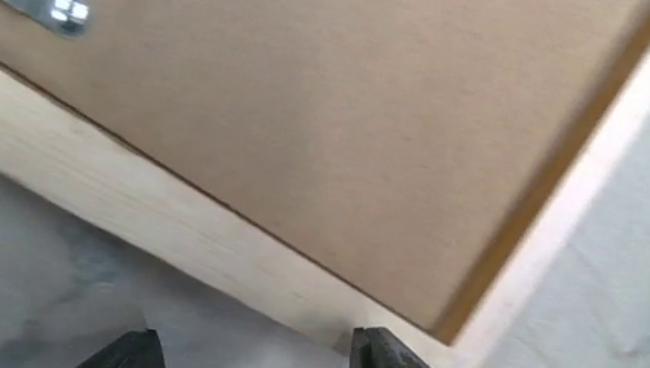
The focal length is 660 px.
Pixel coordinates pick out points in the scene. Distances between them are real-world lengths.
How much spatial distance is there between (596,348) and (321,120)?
0.512ft

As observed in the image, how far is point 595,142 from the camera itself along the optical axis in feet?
0.58

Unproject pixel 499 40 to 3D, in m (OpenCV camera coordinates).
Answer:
(0.041, -0.034, 0.163)

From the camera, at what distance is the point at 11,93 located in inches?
4.40

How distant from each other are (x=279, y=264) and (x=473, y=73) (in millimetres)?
65

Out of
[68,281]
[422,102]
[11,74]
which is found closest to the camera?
[11,74]

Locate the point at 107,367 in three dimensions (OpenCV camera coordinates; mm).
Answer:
(-38, 32, 112)

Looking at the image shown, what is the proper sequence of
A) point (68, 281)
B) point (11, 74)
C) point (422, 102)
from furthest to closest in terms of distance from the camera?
1. point (422, 102)
2. point (68, 281)
3. point (11, 74)

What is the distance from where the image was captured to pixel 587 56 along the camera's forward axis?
0.583 feet

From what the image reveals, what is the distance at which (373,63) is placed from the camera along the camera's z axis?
0.484ft

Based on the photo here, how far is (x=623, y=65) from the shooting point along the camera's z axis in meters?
0.18

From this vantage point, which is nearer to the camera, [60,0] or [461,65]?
[60,0]

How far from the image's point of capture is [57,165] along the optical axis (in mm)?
118

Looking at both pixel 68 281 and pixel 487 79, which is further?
pixel 487 79

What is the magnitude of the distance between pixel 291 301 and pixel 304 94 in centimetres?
4.6

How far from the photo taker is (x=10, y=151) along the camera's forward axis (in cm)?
11.4

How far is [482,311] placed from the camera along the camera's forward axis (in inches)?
6.80

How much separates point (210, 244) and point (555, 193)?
0.306ft

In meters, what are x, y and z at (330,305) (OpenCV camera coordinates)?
(0.001, 0.028, 0.153)

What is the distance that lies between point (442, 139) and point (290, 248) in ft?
0.15

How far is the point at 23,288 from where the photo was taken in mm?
130
